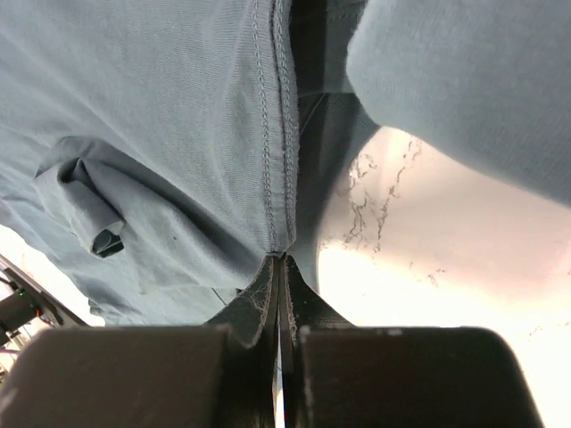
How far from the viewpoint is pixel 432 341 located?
0.033 metres

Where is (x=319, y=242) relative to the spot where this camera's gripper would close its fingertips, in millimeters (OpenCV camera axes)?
(19, -8, 14)

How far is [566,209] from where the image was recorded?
99 mm

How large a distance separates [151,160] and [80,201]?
0.093 metres

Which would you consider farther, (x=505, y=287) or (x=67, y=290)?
(x=67, y=290)

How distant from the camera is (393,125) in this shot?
76 millimetres

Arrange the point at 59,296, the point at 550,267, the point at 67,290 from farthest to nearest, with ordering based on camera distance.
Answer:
the point at 59,296 > the point at 67,290 > the point at 550,267

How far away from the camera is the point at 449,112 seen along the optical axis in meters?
0.063

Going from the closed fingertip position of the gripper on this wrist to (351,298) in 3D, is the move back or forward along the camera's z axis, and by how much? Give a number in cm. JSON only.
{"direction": "forward", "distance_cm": 2.0}

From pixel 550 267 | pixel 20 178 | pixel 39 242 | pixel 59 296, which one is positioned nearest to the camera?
pixel 550 267

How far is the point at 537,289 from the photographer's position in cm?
11.5

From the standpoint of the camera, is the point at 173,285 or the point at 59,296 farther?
the point at 59,296

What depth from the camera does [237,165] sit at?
0.461ft

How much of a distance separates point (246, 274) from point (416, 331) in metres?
0.153

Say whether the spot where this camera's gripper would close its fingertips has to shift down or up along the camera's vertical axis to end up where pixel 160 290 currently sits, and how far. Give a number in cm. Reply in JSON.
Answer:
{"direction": "down", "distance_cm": 4.3}

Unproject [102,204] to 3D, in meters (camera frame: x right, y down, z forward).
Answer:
(-0.128, -0.007, 0.244)

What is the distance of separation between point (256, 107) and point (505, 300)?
0.112 meters

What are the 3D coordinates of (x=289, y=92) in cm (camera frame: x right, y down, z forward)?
(0.2, -4.0, 11.5)

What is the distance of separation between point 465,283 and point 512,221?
32 mm

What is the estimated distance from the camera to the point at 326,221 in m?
0.153

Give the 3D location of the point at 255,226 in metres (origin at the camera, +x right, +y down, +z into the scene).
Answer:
(-0.012, 0.005, 0.149)

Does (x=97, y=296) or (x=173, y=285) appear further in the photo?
(x=97, y=296)

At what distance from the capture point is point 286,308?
9.2cm

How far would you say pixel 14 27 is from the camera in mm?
219

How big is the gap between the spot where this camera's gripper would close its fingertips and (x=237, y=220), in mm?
27

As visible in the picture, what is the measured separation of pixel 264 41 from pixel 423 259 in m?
0.097
